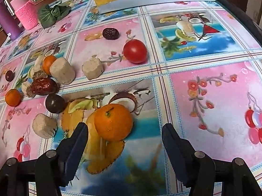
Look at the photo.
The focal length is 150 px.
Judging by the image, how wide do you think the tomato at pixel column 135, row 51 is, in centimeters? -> 3.1 cm
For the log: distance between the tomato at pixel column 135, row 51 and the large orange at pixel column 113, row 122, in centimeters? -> 9.3 cm
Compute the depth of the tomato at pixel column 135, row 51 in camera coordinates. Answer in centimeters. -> 17.3 cm
